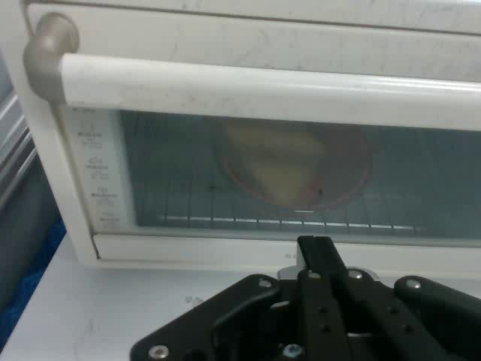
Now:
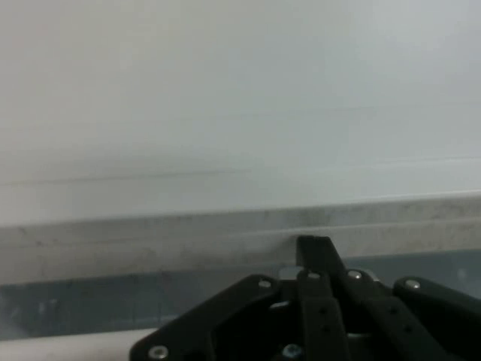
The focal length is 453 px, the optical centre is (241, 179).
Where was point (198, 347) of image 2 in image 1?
on the gripper
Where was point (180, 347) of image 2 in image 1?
on the gripper
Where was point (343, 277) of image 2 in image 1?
on the gripper
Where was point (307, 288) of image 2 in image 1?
on the gripper
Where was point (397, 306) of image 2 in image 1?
on the gripper
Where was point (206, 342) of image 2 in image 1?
on the gripper
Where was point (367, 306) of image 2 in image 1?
on the gripper
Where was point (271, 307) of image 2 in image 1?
moved
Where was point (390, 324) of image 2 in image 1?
on the gripper
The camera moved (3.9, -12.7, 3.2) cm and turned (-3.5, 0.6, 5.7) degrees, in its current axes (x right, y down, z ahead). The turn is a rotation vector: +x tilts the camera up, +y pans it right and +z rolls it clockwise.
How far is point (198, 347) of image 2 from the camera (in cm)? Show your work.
Same point in image 1: it moves with the camera, so can't triangulate
Estimated depth ~ 10.2 cm
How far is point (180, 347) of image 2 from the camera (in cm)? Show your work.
Same point in image 1: it moves with the camera, so can't triangulate
Estimated depth ~ 10.2 cm
